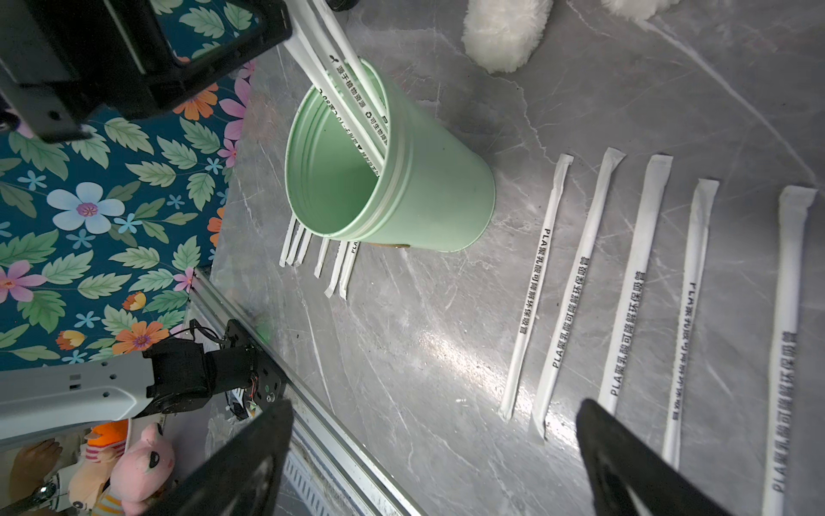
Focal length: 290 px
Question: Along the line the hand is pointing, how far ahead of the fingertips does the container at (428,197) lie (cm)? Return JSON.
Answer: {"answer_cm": 13}

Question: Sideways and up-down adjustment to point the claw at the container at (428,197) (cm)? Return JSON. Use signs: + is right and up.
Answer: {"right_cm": 0, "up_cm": 3}

